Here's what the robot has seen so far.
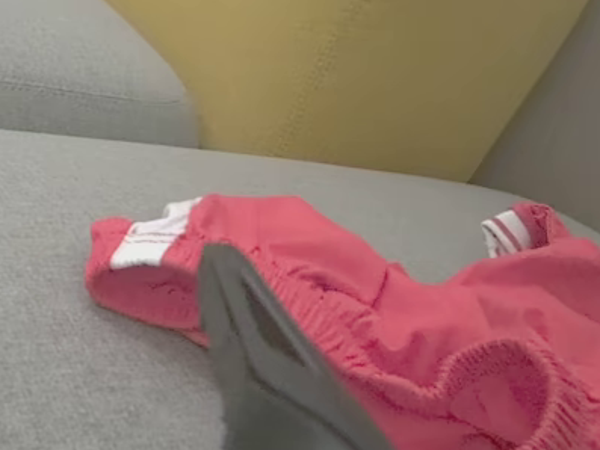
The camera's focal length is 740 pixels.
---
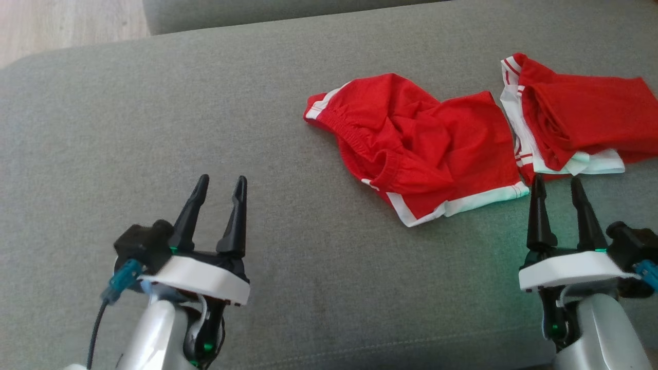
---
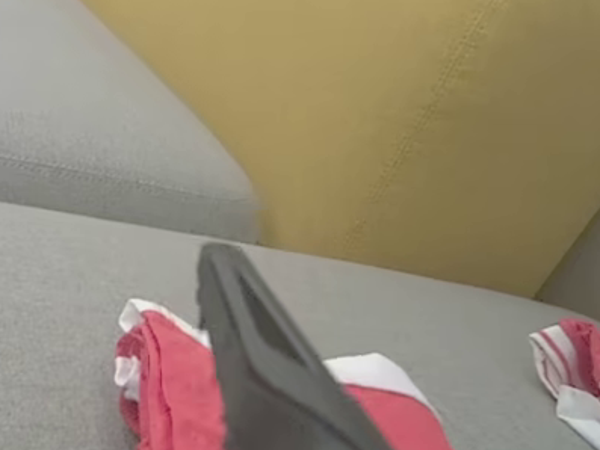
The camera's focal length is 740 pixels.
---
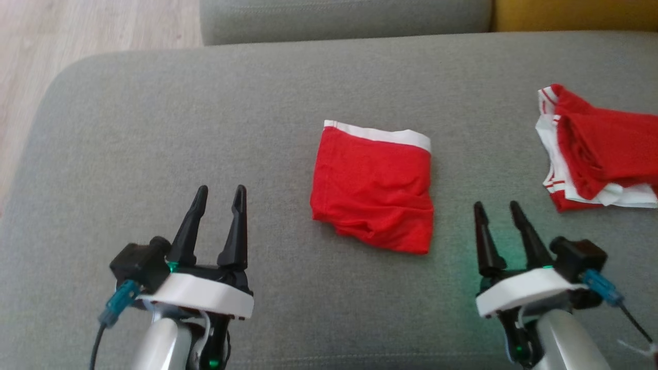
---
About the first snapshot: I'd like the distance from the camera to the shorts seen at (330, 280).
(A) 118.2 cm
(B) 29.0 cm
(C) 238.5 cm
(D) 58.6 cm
(B) 29.0 cm
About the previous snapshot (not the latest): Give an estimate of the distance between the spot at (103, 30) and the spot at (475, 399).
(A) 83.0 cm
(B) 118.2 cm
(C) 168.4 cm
(A) 83.0 cm
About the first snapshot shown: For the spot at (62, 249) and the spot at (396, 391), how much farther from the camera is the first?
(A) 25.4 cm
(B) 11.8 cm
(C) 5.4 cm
(C) 5.4 cm
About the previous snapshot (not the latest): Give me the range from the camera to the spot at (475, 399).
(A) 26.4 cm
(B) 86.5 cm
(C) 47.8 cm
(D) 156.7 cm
(C) 47.8 cm
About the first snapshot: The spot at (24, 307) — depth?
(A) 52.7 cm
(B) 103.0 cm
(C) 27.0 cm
(C) 27.0 cm
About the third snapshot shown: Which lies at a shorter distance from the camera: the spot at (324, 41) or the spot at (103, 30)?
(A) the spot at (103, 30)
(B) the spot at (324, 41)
(B) the spot at (324, 41)
